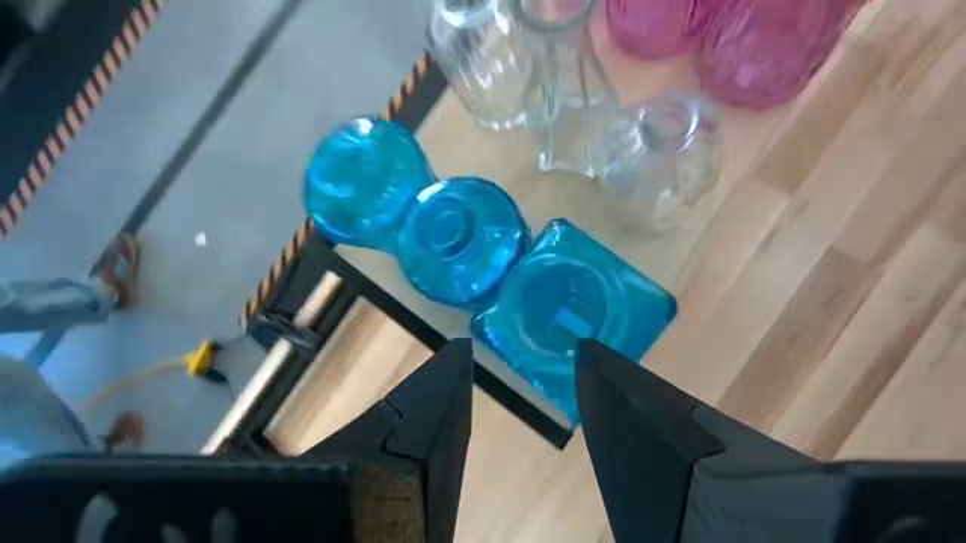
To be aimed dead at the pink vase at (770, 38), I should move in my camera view up.
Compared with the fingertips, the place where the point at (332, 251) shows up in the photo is higher.
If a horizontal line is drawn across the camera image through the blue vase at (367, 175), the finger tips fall below it.
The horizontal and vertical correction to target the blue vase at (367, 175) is 6.9 cm to the left and 2.0 cm up.
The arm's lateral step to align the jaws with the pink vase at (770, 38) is 13.9 cm to the right.
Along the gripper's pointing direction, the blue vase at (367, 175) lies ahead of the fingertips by 14.4 cm.
